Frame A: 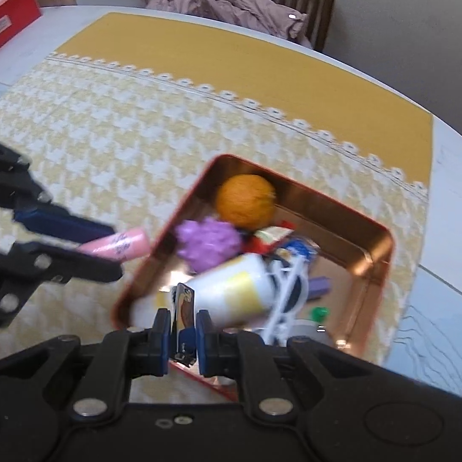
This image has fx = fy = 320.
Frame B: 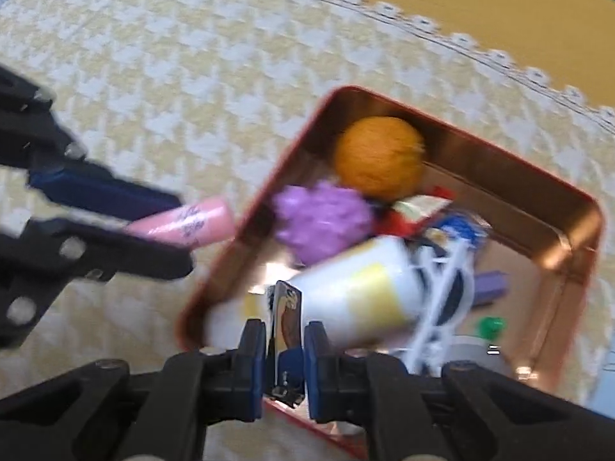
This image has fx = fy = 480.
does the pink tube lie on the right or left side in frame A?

left

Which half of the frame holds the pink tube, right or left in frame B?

left

